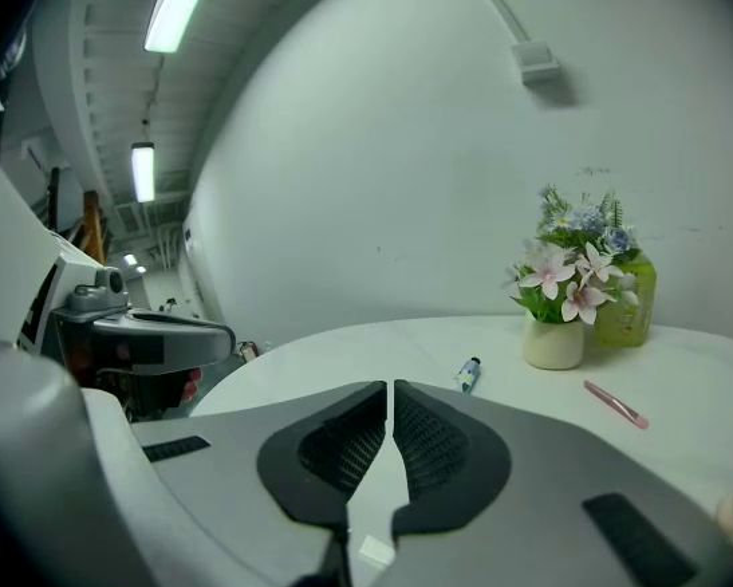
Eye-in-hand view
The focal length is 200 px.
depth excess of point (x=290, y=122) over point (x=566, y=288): 502 millimeters
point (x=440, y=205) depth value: 464 millimeters
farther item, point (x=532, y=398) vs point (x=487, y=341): Point (x=487, y=341)
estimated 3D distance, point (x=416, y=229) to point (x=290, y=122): 743 millimeters
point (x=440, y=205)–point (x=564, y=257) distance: 334 millimeters
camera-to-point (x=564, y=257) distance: 192 millimeters
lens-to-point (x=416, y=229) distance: 526 millimeters
